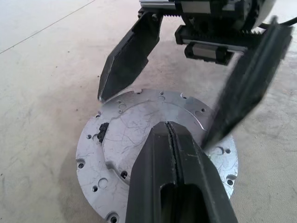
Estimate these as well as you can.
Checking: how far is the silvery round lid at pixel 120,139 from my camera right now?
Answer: 4.3 inches
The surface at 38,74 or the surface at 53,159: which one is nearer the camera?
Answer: The surface at 53,159
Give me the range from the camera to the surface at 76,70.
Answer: 7.6 inches
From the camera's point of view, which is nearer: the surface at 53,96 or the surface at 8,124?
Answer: The surface at 8,124
